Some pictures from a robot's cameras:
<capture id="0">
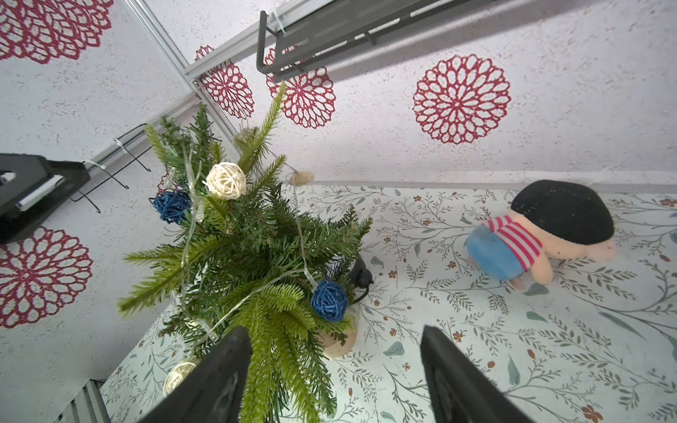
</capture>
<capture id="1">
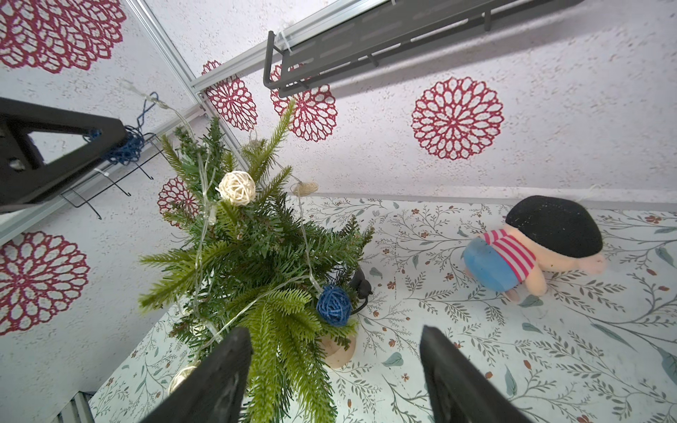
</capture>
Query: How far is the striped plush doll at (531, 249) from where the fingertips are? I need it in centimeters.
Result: About 38.3cm from the striped plush doll at (531, 249).
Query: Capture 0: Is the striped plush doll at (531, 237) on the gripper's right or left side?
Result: Right, no doubt.
